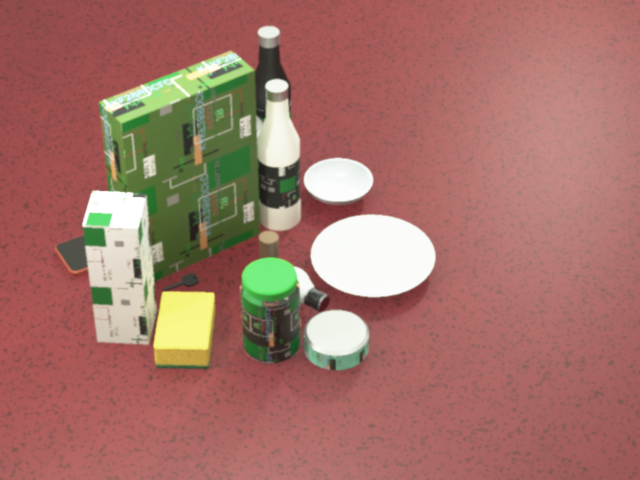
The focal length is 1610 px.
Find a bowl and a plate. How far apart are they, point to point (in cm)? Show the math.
Bowl: pixel (338, 181), depth ≈ 237.7 cm
Plate: pixel (373, 255), depth ≈ 225.0 cm
Gap across the image ≈ 11.8 cm
Depth gap = 237.7 - 225.0 = 12.7 cm
Distance = √(gap across the image² + depth gap²) = √(11.8² + 12.7²) = 17.3 cm
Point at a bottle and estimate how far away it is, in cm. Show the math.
Position in the image: (278, 162)
Opposite edges: (258, 155), (299, 155)
Span in the image = 299 - 258 = 41 px
Real span ≈ 5.7 cm
Distance from the camera = focal length · real span / span in the image = 1610 · 5.7 / 41 = 223.8 cm
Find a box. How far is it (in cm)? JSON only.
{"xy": [188, 158], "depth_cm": 212.3}
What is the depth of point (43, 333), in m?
2.137
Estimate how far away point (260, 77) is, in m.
2.301
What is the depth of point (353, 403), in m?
2.039
